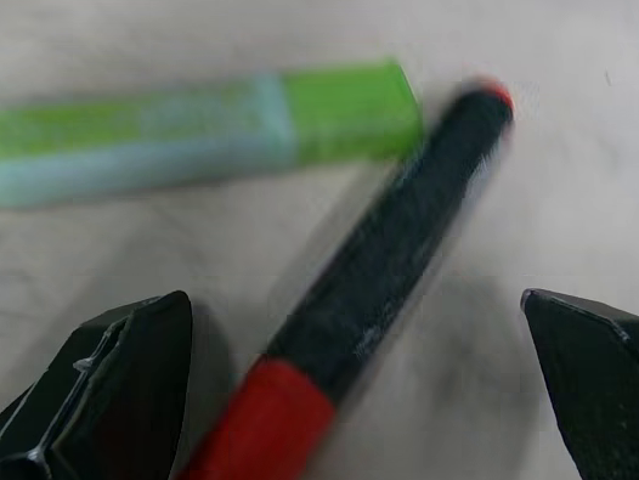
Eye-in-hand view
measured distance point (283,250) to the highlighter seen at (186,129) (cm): 4
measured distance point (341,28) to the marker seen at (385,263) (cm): 9
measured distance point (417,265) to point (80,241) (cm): 7
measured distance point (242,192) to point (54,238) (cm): 4
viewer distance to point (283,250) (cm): 11
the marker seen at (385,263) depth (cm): 9
